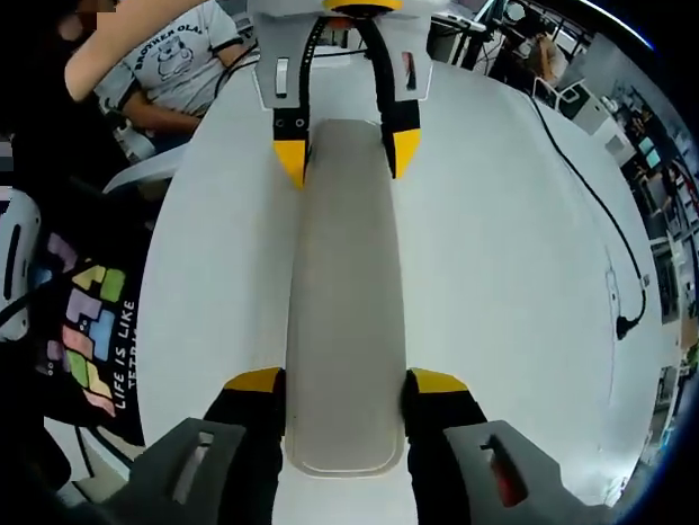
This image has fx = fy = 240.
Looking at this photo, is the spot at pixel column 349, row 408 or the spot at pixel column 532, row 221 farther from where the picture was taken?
The spot at pixel column 532, row 221.

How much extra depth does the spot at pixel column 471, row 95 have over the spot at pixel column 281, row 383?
Approximately 7.5 inches.

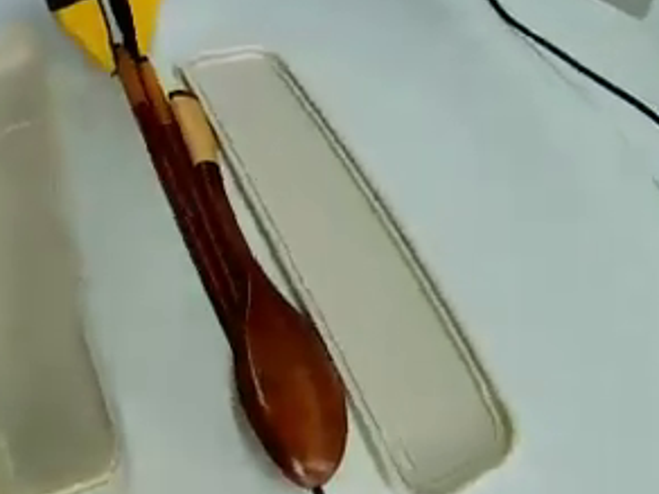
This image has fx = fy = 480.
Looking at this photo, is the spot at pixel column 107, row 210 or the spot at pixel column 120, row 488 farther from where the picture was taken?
The spot at pixel column 107, row 210.

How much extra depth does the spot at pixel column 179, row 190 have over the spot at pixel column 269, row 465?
Approximately 2.0 inches.

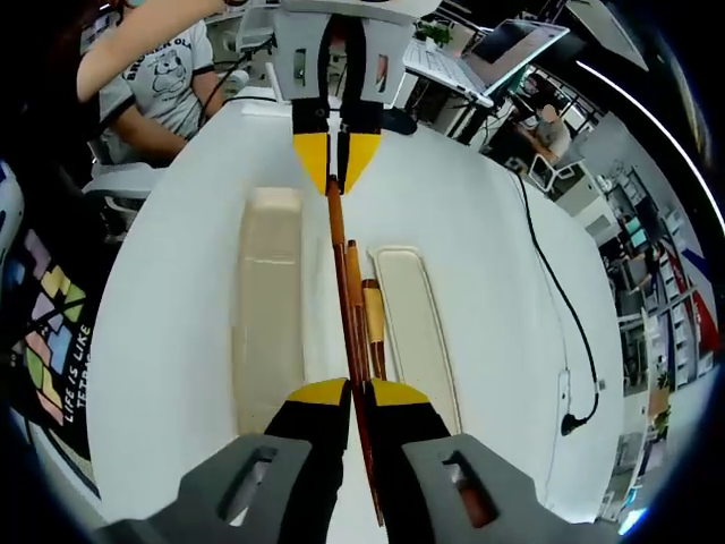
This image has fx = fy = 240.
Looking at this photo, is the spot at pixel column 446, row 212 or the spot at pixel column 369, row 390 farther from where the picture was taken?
The spot at pixel column 446, row 212.

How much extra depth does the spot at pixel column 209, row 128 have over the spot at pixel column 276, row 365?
Approximately 3.3 inches.

